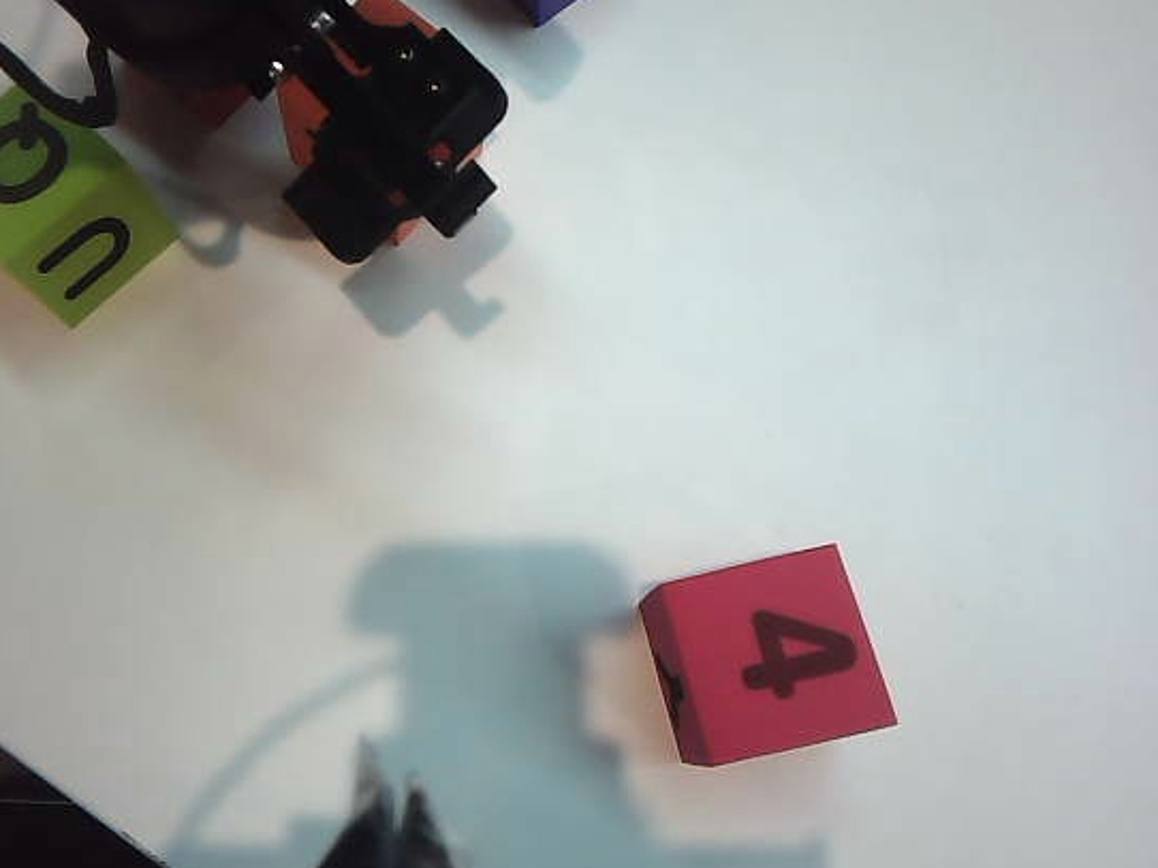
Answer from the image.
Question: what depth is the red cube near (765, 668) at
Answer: I'd say 26.2 cm.

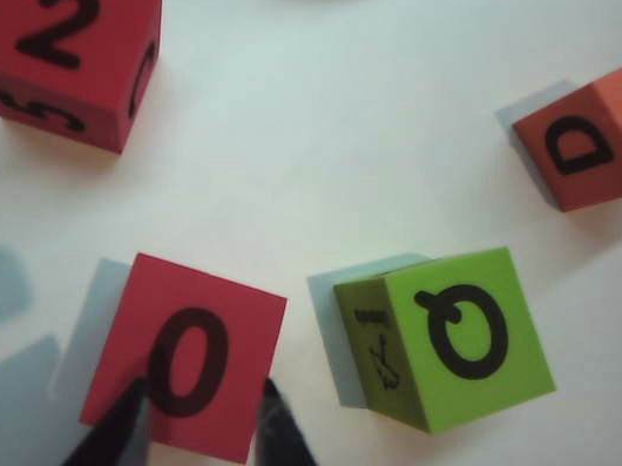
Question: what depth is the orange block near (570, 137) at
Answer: I'd say 23.9 cm.

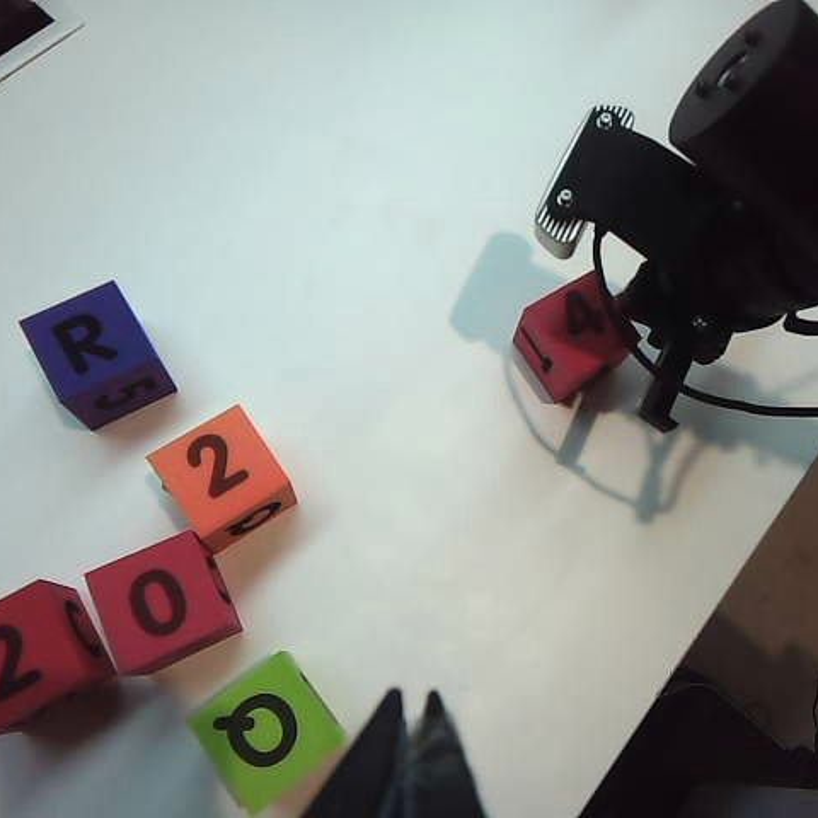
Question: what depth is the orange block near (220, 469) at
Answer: I'd say 38.6 cm.

